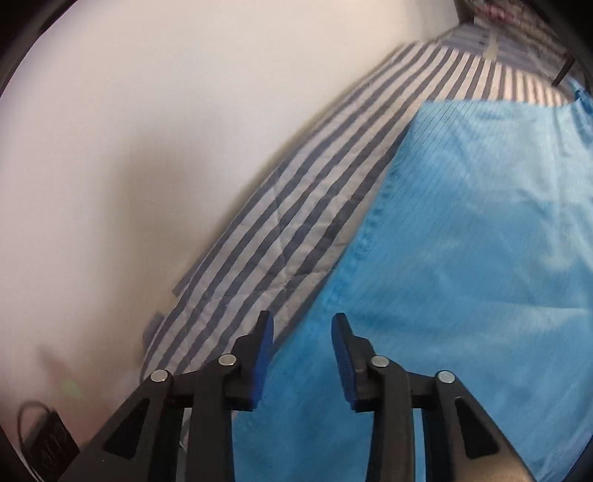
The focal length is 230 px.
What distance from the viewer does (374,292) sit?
0.149m

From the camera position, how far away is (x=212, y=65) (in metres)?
0.178

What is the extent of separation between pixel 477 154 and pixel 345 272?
0.173 metres

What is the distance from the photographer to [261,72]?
0.714 ft

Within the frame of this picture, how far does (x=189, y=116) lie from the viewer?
20.1cm

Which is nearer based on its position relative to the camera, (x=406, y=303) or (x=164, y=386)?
(x=164, y=386)

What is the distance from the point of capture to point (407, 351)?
0.405 ft

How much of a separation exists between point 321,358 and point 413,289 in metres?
0.077

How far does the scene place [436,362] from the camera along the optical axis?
0.111 metres

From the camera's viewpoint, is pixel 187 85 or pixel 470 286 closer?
pixel 470 286

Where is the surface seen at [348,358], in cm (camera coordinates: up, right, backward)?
(-4.0, 2.1, -8.0)

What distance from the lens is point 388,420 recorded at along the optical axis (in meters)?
0.046

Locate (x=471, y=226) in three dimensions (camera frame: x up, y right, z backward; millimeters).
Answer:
(21, 134, -134)

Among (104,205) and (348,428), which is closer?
(348,428)

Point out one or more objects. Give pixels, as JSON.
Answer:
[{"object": "cable", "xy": [20, 421]}]

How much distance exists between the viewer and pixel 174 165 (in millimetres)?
221

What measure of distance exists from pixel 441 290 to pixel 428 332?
30 mm

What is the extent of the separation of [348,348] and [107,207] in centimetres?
26.4
